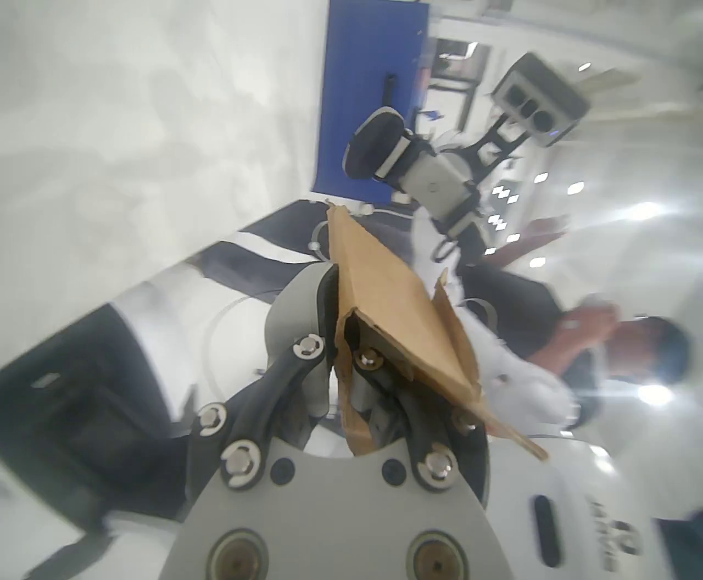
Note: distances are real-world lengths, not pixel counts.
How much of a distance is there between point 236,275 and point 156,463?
570 millimetres

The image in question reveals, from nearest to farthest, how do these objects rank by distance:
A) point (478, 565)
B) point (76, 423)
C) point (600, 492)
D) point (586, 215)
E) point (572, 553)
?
point (478, 565)
point (572, 553)
point (600, 492)
point (76, 423)
point (586, 215)

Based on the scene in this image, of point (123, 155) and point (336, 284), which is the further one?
point (123, 155)

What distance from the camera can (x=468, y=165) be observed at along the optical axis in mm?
281

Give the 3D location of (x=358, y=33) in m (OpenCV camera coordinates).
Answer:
(0.036, -0.530, 0.516)

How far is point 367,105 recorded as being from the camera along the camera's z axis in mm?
571

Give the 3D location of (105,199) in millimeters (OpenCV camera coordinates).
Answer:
(-180, -69, 191)

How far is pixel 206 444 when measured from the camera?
67mm

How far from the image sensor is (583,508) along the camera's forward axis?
0.826 ft

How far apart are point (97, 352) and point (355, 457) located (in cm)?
72.5

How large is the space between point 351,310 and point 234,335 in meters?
1.714

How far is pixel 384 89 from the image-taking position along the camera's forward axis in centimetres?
54.8

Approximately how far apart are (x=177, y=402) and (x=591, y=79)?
7.394 meters

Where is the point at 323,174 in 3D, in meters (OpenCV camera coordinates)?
(-0.045, -0.286, 0.650)

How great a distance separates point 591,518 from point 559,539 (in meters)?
0.041

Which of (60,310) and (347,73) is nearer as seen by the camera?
(60,310)

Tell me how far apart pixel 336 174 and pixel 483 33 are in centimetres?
616.4

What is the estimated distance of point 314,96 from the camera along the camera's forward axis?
0.501m

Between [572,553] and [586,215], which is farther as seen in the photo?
[586,215]

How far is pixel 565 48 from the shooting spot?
12.824 feet

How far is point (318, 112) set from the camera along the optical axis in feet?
1.779

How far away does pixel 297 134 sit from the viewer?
47.5 centimetres

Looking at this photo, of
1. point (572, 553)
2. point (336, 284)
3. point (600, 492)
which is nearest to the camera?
point (336, 284)
